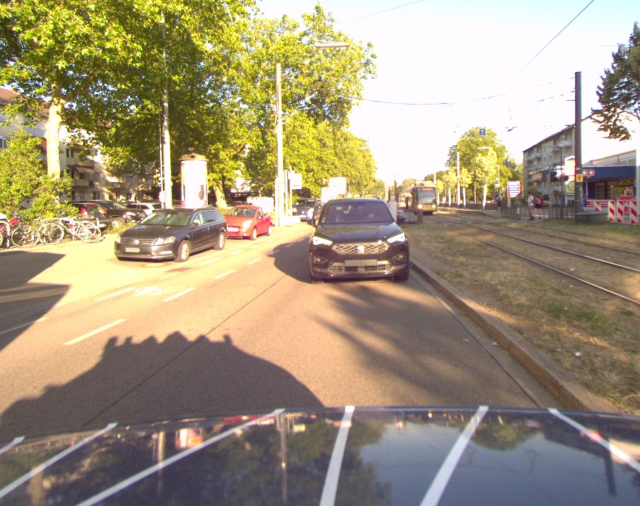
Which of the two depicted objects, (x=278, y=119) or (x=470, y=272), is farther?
(x=278, y=119)

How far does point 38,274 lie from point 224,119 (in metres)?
25.7

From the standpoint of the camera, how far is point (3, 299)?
7739mm

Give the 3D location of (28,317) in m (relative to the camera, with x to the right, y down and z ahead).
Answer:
(-4.54, 0.96, 6.77)

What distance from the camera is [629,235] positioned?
1398 centimetres

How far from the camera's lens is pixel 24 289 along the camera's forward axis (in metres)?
8.37

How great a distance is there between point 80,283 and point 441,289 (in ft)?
24.8

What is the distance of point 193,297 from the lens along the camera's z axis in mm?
7677

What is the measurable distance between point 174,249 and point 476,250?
8555 millimetres

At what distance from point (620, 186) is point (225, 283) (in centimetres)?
7013

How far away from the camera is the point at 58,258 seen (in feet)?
39.1

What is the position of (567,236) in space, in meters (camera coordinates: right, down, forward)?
(10.13, -0.70, 15.34)

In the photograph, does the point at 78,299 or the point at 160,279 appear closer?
the point at 78,299

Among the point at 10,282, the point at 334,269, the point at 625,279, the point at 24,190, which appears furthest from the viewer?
the point at 24,190

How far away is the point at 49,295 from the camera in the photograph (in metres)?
8.08

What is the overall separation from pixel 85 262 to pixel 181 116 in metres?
17.3

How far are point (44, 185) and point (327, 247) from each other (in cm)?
1315

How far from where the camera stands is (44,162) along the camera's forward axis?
55.7 feet

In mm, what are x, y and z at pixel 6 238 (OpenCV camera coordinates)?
(-8748, -495, 11914)

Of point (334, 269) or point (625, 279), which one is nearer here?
point (334, 269)

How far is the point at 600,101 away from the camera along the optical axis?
15.2 m

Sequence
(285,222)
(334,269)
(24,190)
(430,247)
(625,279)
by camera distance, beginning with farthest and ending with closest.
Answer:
(285,222)
(24,190)
(430,247)
(625,279)
(334,269)

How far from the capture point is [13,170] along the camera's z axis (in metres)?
15.3
